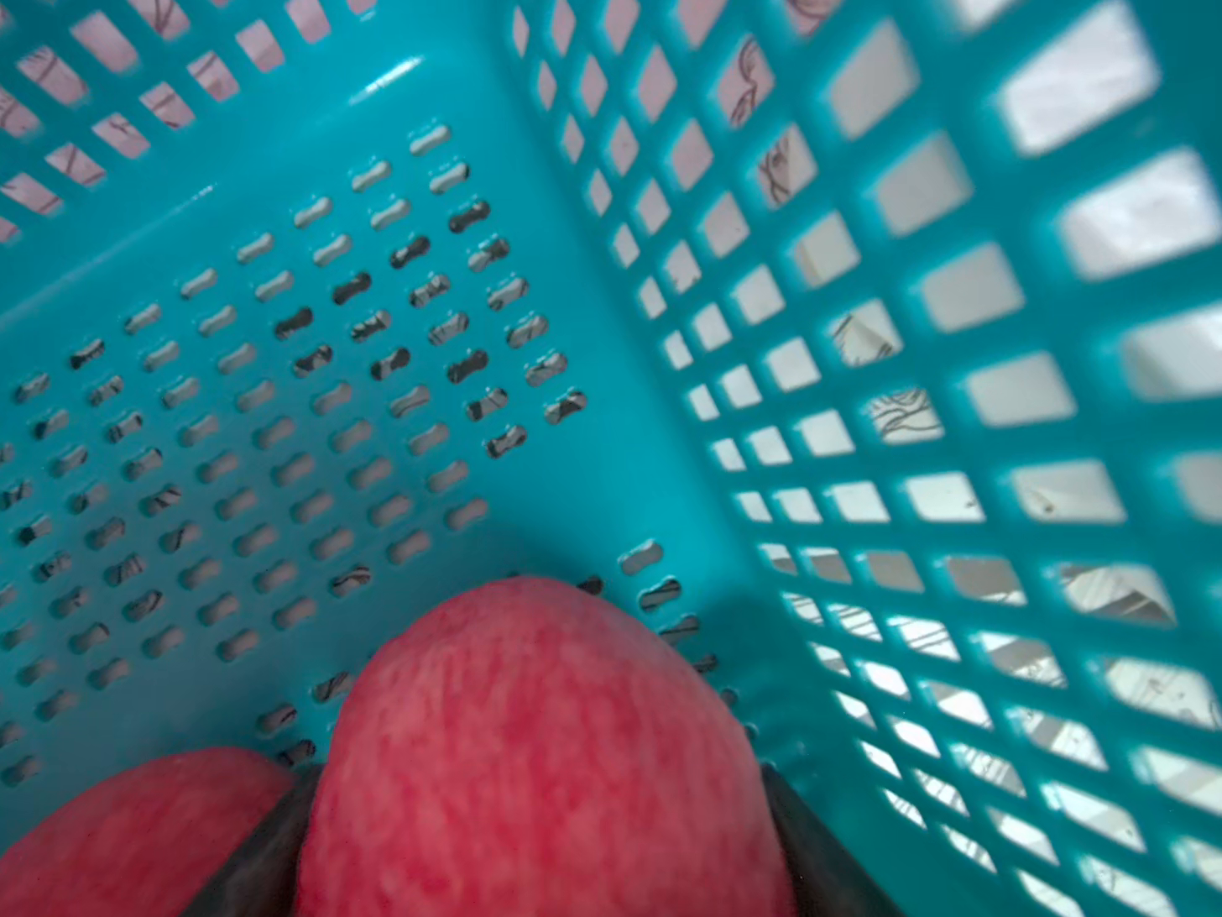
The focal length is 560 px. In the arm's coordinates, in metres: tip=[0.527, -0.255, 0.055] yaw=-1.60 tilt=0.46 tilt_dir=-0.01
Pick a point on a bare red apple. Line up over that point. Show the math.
Bare red apple: at (523, 867)
Spot straight below the gripper: (546, 716)
Error right in the image ≈ -0.001 m
Error up in the image ≈ 0.012 m, after correcting for the viewing angle (in raw pixels, the point is below the landing spot)
Image right, in the arm's axes = (cos(yaw), sin(yaw)) = (cos(-1.60), sin(-1.60)) = (-0.029, -1.000)
Image up, in the arm's axes = (-sin(yaw), cos(yaw)) = (1.000, -0.029)
Move = error right × image right + error up × image up = -0.001 × (-0.029, -1.000) + 0.012 × (1.000, -0.029) = (0.012, 0.001) m
New position = tip + move = (0.527, -0.255) + (0.012, 0.001) = (0.539, -0.254) m
Length of the move = √(0.012² + 0.001²) = 0.012 m
Lined up before the move (within 0.02 m)? 0.012 < 0.02, so yes
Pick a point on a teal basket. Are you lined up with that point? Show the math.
Teal basket: at (255, 163)
Spot straight below the gripper: (546, 716)
Error right in the image ≈ -0.062 m
Error up in the image ≈ 0.116 m
Image right, in the arm's axes = (cos(yaw), sin(yaw)) = (cos(-1.60), sin(-1.60)) = (-0.029, -1.000)
Image up, in the arm's axes = (-sin(yaw), cos(yaw)) = (1.000, -0.029)
Move = error right × image right + error up × image up = -0.062 × (-0.029, -1.000) + 0.116 × (1.000, -0.029) = (0.118, 0.059) m
New position = tip + move = (0.527, -0.255) + (0.118, 0.059) = (0.645, -0.196) m
Length of the move = √(0.118² + 0.059²) = 0.132 m
Lined up (within 0.02 m)? 0.132 ≥ 0.02, so no
